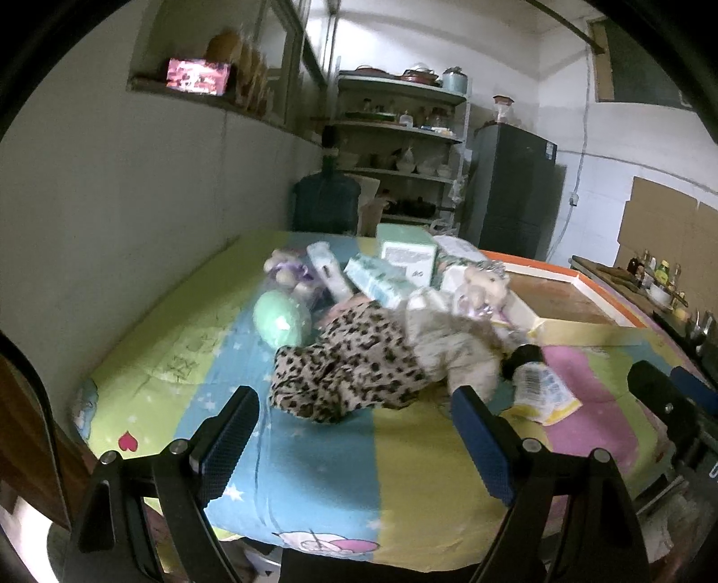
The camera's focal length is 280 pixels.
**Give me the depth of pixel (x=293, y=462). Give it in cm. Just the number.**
13.8

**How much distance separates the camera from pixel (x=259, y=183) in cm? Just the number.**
59.8

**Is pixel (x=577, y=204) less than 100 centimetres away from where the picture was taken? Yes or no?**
no

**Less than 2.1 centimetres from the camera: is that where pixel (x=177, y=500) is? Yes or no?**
no

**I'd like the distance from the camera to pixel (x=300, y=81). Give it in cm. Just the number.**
107.5

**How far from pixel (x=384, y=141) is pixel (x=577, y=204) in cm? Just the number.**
160.2

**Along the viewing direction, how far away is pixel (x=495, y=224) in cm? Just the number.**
178.1

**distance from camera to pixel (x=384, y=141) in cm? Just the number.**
185.8

